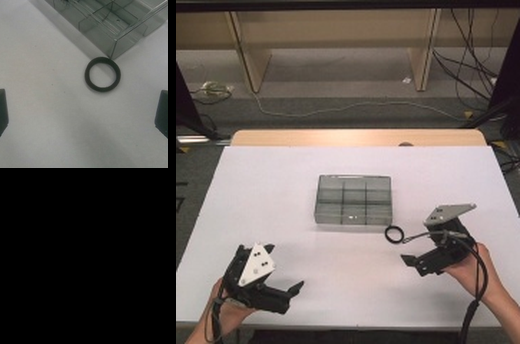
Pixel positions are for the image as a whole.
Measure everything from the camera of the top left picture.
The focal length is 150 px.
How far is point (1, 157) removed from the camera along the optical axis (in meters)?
0.147

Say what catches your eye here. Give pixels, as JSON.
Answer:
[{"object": "ring", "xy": [87, 77]}]

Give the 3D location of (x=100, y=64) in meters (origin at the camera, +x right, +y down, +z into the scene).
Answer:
(0.021, -0.025, 0.201)

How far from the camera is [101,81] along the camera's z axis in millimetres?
190

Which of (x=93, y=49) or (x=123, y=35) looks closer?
(x=123, y=35)

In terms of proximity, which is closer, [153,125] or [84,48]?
[153,125]

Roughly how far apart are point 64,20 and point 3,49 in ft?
0.333

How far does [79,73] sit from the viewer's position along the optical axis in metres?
0.194

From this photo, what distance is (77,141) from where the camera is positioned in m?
0.159

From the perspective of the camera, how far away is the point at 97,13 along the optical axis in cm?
23.6

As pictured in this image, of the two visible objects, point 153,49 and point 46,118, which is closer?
point 46,118

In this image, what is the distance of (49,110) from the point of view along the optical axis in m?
0.171

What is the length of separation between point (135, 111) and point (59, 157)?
9.6cm

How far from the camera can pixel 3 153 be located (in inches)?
5.87

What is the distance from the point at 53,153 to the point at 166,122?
0.111 metres

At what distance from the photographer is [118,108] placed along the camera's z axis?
17.7cm

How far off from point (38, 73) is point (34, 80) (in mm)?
11

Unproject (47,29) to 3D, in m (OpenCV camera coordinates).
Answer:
(-0.056, -0.083, 0.225)
